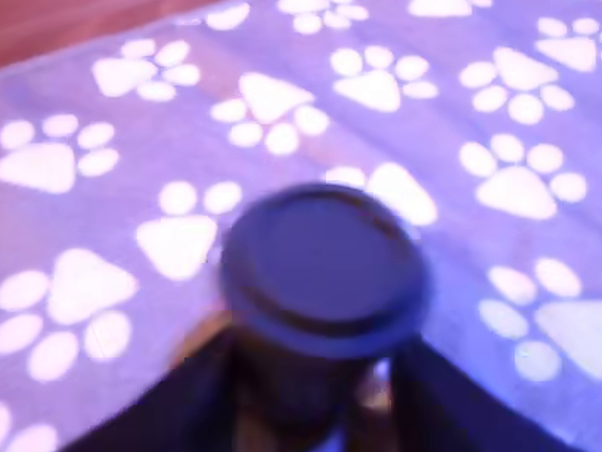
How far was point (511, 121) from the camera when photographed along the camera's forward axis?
0.194 metres

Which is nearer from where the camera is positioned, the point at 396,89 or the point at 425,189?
the point at 425,189

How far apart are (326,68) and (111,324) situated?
107 mm

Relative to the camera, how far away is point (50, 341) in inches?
5.56

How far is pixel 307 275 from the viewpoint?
3.81 inches

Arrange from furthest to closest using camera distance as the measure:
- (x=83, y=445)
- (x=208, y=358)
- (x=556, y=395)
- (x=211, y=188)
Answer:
(x=211, y=188), (x=556, y=395), (x=208, y=358), (x=83, y=445)

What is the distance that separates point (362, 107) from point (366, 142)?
0.052 ft

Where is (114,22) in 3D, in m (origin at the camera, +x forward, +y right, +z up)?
(0.226, -0.064, 0.070)

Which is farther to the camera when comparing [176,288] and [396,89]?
[396,89]

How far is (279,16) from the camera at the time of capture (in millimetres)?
227

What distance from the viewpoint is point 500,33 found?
22.4 centimetres

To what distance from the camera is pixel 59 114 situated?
19.0 centimetres

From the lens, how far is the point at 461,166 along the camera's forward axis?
7.11 inches

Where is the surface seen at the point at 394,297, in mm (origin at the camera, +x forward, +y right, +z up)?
(95, 13, -10)

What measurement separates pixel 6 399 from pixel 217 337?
0.046 metres

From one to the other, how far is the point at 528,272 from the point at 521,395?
0.032 m

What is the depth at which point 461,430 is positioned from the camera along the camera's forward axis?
0.087m

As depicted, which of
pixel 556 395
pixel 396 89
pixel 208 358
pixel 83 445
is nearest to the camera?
pixel 83 445

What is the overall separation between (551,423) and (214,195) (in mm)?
92

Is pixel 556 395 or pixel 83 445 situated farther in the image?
pixel 556 395

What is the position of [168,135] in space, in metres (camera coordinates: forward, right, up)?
(0.185, -0.037, 0.026)

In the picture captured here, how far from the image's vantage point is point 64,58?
207 mm
